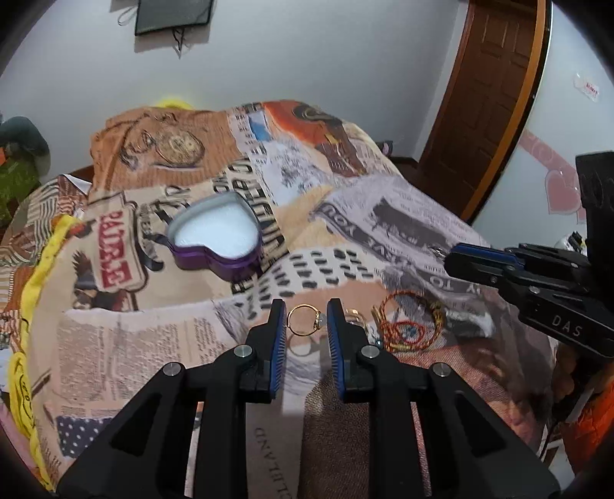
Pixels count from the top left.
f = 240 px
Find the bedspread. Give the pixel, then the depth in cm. (384,215), 30.8 cm
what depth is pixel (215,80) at 98.8 cm.
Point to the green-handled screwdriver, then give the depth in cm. Not in the image.
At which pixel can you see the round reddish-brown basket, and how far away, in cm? No round reddish-brown basket visible.
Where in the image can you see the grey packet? No grey packet in view.
